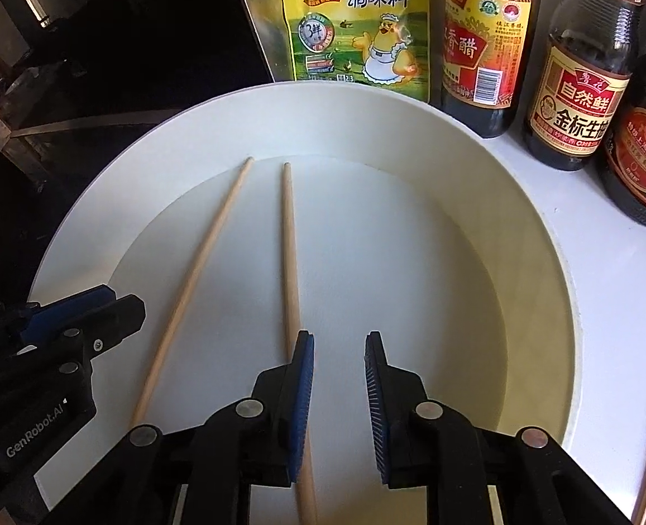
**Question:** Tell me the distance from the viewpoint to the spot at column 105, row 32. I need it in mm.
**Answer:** Its depth is about 239 mm.

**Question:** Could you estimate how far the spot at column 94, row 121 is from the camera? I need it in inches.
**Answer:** Estimated at 15.5 in.

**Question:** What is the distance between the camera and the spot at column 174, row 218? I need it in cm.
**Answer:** Approximately 23.0 cm.

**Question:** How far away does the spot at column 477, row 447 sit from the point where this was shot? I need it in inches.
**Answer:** Roughly 2.4 in from the viewpoint.

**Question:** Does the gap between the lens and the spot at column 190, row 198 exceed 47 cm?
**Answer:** no

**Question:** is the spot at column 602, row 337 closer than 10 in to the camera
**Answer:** yes

